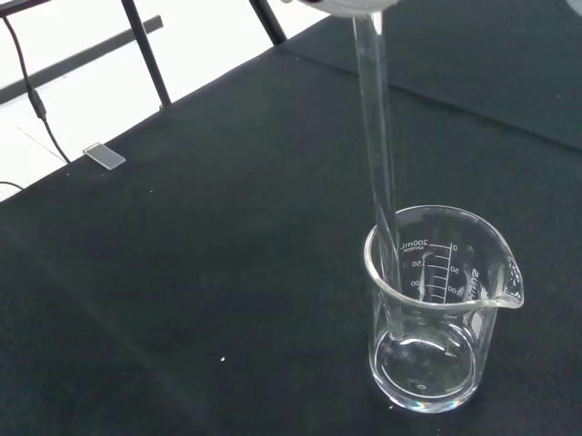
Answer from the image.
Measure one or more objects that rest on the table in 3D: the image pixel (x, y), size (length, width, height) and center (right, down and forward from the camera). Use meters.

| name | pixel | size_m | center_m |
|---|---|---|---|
| clear glass beaker | [429, 339] | [0.068, 0.066, 0.101] | [0.075, 0.053, 0.301] |

